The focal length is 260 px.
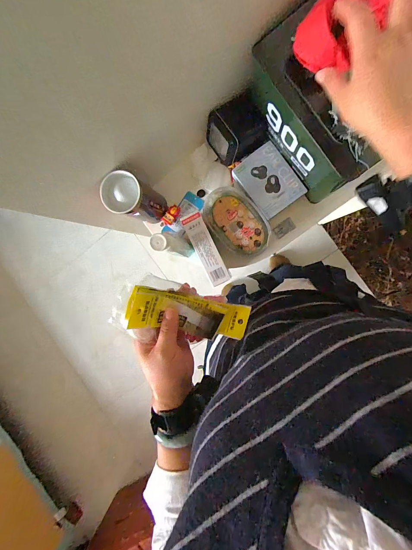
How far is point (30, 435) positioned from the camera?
55.85 inches

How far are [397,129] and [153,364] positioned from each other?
0.361 meters

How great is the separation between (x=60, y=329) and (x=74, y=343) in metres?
0.134

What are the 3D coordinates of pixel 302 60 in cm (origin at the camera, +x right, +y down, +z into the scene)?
(12.7, -28.2, 34.0)

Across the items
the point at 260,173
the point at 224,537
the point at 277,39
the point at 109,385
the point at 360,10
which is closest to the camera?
the point at 224,537

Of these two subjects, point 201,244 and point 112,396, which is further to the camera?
point 112,396

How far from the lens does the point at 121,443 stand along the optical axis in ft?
5.521

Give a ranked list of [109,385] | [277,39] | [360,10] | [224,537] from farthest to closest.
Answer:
[109,385]
[277,39]
[360,10]
[224,537]

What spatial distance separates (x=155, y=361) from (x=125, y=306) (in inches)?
2.87

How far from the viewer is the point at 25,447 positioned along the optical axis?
1.394 metres

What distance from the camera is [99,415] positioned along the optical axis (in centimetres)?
163.0

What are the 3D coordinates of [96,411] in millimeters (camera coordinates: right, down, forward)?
(-686, 857, 1624)

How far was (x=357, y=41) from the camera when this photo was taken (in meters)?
0.258

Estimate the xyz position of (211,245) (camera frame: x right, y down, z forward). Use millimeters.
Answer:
(10, -56, 498)

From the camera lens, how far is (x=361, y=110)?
0.899 ft

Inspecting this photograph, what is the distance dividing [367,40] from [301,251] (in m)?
1.097

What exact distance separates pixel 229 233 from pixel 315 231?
907mm

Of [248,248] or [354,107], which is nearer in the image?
[354,107]

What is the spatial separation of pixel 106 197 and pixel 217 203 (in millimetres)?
208

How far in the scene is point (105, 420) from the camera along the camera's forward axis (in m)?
1.639

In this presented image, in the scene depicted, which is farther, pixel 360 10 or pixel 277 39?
pixel 277 39

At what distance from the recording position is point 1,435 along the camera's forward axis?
1.255 meters

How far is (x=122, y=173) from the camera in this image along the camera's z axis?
1.366ft
